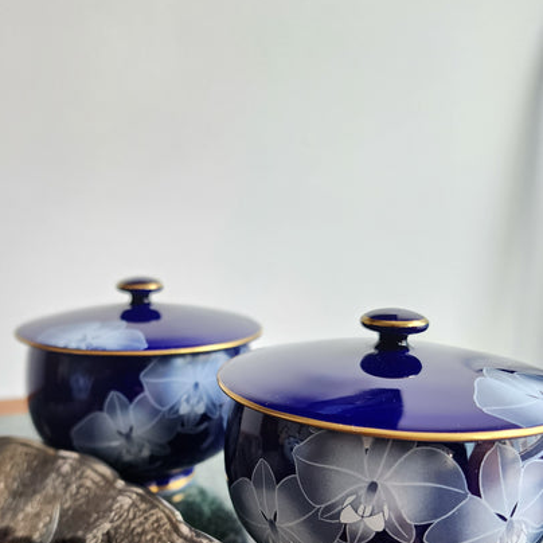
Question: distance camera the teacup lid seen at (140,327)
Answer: Approx. 45 cm.

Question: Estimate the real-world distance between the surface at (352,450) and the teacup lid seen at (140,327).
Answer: Approx. 15 cm.

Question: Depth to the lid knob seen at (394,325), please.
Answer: Approx. 36 cm.

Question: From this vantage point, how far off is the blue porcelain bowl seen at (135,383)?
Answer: Approx. 43 cm.

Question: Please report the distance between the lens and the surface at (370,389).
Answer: Approx. 34 cm.

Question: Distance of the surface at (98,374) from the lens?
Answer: Approx. 44 cm.

